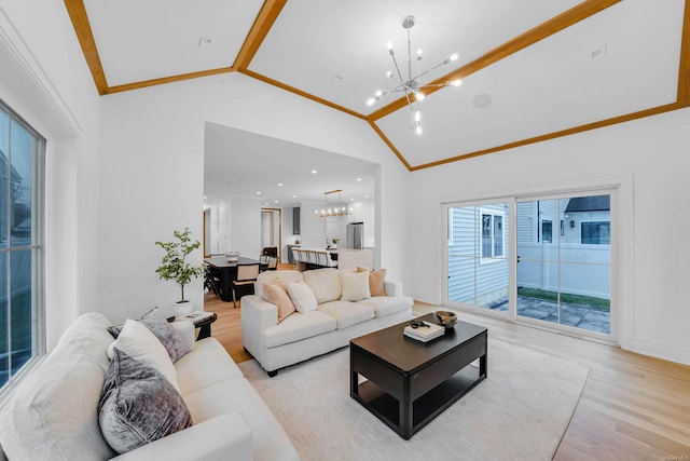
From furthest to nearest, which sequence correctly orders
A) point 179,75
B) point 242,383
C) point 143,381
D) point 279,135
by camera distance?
point 279,135 > point 179,75 > point 242,383 > point 143,381

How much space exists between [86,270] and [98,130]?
133 cm

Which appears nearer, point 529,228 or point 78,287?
point 78,287

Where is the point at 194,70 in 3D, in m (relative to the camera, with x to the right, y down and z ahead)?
(-1.61, -1.71, 2.95)

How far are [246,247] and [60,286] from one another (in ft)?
23.5

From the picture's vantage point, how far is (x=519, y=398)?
229cm

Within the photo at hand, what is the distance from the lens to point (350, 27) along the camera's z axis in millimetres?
2643

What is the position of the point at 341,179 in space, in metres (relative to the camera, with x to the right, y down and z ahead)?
(-0.09, -1.24, 6.73)

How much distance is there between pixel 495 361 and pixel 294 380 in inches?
82.8

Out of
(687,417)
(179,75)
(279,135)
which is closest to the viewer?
(687,417)

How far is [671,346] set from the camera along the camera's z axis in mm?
2973

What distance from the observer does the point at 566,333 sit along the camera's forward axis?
3744mm

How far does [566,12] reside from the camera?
2480 millimetres

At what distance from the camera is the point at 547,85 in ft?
10.5

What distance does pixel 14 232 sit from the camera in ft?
5.14

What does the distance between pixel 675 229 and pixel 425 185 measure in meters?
3.21

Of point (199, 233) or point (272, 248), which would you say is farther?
point (272, 248)

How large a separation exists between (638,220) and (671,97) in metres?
1.31

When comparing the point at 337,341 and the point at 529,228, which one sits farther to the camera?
the point at 529,228

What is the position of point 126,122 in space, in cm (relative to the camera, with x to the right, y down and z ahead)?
(-218, -107, 275)

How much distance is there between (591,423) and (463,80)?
11.8 feet

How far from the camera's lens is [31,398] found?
861mm

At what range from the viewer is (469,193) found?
468 cm
